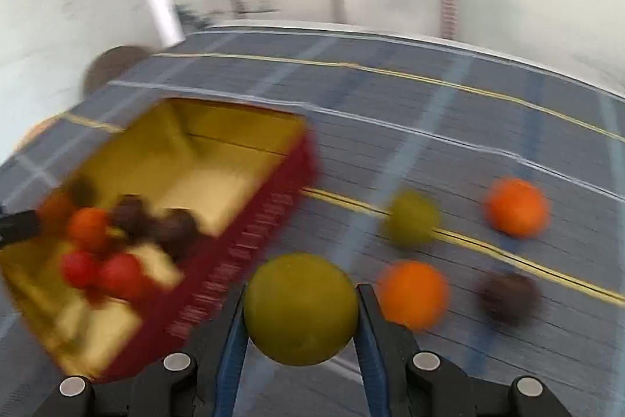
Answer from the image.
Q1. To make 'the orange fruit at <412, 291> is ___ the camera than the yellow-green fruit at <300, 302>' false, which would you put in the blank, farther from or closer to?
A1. Closer to

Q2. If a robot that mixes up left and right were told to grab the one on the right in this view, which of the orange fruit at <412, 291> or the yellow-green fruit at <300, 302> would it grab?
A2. The yellow-green fruit

